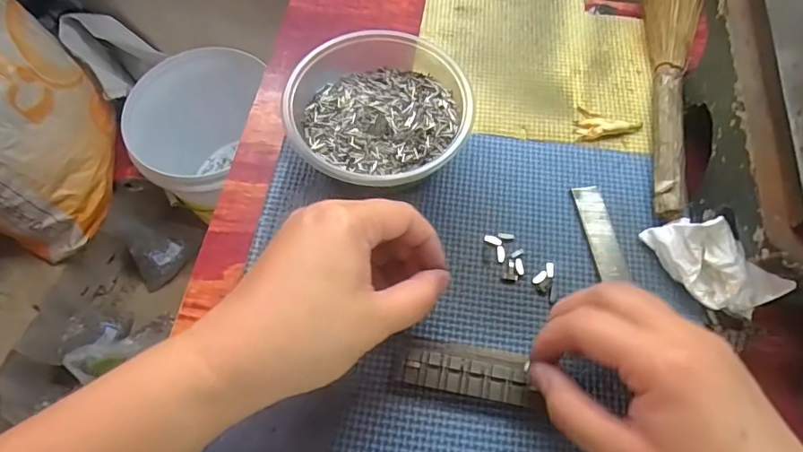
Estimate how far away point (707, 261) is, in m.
0.27
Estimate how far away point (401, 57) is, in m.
0.30
